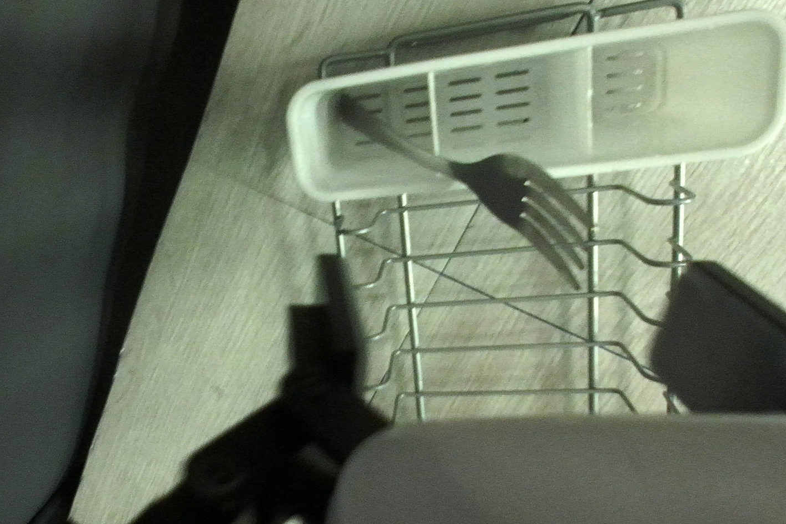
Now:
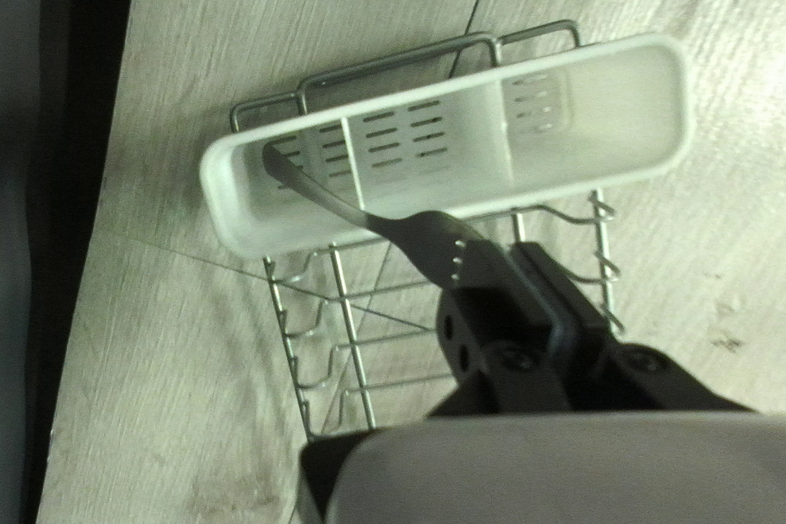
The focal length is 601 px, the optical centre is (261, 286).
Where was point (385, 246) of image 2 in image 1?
[471, 210]
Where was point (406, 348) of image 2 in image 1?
[476, 315]
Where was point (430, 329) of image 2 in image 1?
[500, 299]
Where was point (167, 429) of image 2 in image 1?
[230, 363]
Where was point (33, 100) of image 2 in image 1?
[147, 29]
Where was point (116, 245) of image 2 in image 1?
[207, 179]
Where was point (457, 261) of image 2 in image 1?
moved
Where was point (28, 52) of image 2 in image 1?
out of view
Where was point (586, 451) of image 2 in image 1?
on the gripper
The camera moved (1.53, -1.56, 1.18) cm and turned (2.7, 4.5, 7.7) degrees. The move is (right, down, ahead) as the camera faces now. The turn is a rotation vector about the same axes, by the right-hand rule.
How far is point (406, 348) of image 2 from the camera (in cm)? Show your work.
Same point in image 1: (476, 315)
Lens distortion: small
Without the rotation = (476, 315) rotated by (-2.7, -4.5, -7.7) degrees = (428, 317)
Disparity in y = 317 - 348 = -31 px
Pixels from centre = 317 - 286 = 31 px
Depth = (focal length * move down - pixels from centre * move ahead) / disparity = (601 * (-1.56) - 31 * 1.18) / (-31) = (-937.56 - 36.58) / (-31) = -974.14 / (-31) = 31.4 cm
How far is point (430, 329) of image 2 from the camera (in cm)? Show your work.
Same point in image 1: (500, 299)
Lens distortion: small
Without the rotation = (500, 299) rotated by (-2.7, -4.5, -7.7) degrees = (449, 298)
Disparity in y = 298 - 329 = -31 px
Pixels from centre = 298 - 286 = 12 px
Depth = (focal length * move down - pixels from centre * move ahead) / disparity = (601 * (-1.56) - 12 * 1.18) / (-31) = (-937.56 - 14.16) / (-31) = -951.72 / (-31) = 30.7 cm
